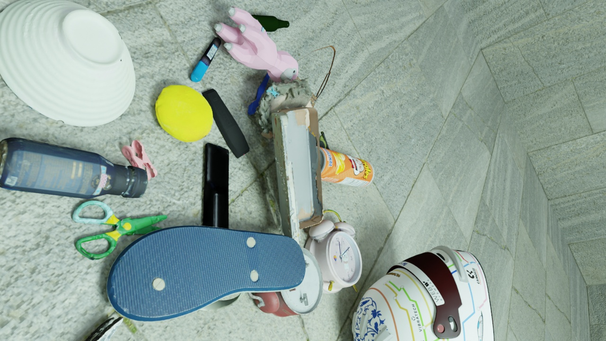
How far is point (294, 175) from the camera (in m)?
0.69
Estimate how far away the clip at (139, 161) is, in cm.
59.5
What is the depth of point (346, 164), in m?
0.87
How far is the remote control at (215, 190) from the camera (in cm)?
68.1
